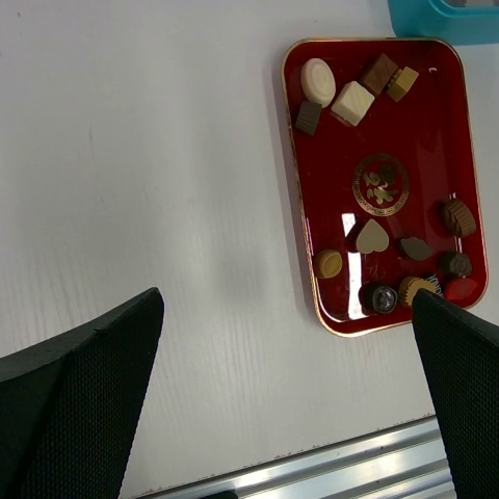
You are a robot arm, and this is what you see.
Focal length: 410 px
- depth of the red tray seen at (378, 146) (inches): 14.0
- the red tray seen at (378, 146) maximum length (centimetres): 24.0
